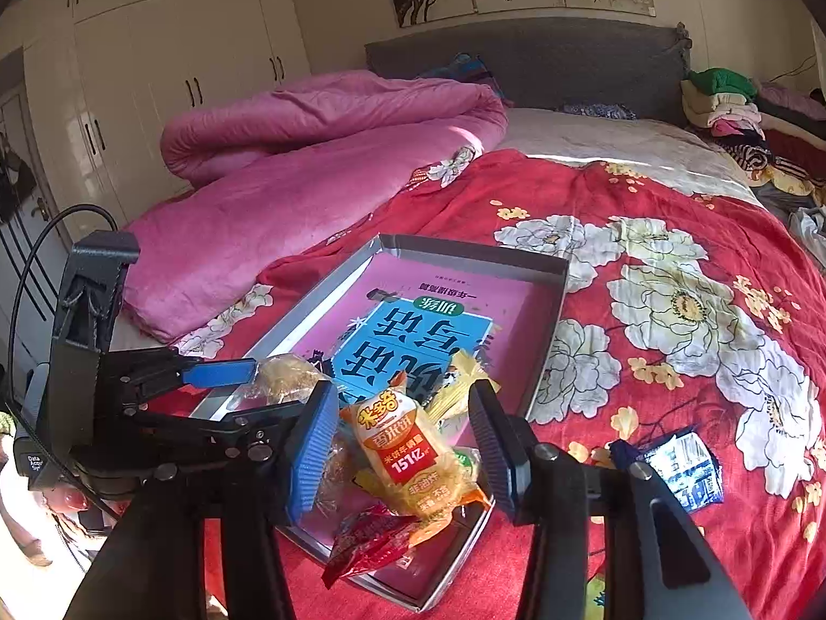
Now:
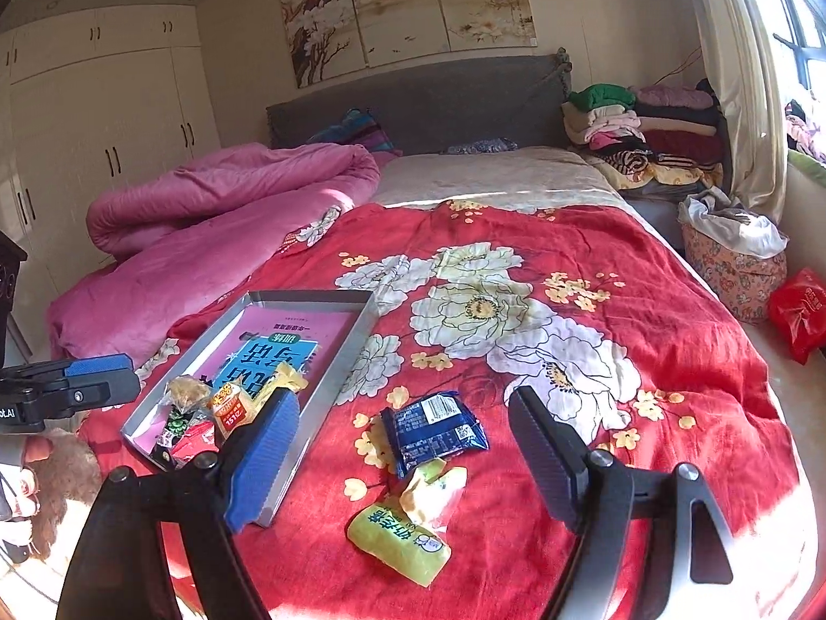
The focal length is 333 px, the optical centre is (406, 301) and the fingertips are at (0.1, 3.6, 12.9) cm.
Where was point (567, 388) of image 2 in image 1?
[780, 429]
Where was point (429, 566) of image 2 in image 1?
out of view
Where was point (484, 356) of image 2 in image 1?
[713, 377]
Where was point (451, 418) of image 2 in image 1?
[701, 465]
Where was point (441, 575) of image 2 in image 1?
out of view
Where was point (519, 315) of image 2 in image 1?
[730, 325]
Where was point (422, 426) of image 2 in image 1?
[675, 474]
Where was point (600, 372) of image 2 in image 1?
[800, 412]
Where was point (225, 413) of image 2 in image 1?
[390, 448]
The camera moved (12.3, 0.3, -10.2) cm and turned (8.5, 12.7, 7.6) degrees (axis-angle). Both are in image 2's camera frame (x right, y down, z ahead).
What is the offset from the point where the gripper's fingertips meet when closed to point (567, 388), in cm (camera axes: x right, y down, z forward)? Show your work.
Match in image 1: (780, 429)
Lens distortion: too large to triangulate
Estimated depth ≈ 25.5 cm
Right of the camera ≈ 13.8 cm
Down from the camera ≈ 7.4 cm
Offset = (right, down, depth) − fingertips = (13.8, 7.4, 25.5) − (0.1, 3.6, 12.9) = (13.7, 3.8, 12.6) cm
Is that point where the fingertips would close? no
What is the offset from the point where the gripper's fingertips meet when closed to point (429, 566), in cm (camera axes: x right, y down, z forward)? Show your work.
Match in image 1: out of view, so can't triangulate
Estimated depth ≈ 15.2 cm
Right of the camera ≈ 1.4 cm
Down from the camera ≈ 15.8 cm
Offset = (right, down, depth) − fingertips = (1.4, 15.8, 15.2) − (0.1, 3.6, 12.9) = (1.3, 12.2, 2.3) cm
Is that point where the fingertips would close? no
